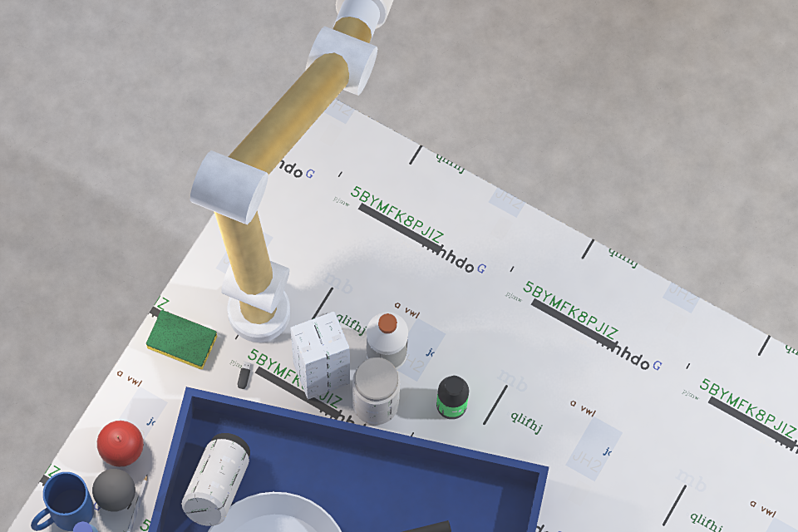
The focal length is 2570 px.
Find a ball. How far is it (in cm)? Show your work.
Location: (113, 490)
Endpoints: (92, 490), (135, 490)
Size in the image = 135 − 92 = 43 px
Real size ≈ 6.7 cm
Depth = focal length × real size ÷ size in the image = 2570 × 6.7 ÷ 43 = 400.4 cm
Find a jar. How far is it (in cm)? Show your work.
Location: (216, 480)
Endpoints: (197, 523), (236, 435)
Size in the image = √((236 − 197)² + (523 − 435)²) = 96 px
Real size ≈ 16.0 cm
Depth = focal length × real size ÷ size in the image = 2570 × 16.0 ÷ 96 = 428.3 cm
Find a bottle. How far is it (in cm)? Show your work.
Location: (387, 338)
Endpoints: (366, 341), (406, 341)
Size in the image = 406 − 366 = 40 px
Real size ≈ 6.4 cm
Depth = focal length × real size ÷ size in the image = 2570 × 6.4 ÷ 40 = 411.2 cm
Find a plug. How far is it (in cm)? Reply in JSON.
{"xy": [243, 375], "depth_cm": 423.0}
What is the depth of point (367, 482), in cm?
418.0
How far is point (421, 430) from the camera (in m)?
4.213
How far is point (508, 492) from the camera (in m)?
4.178
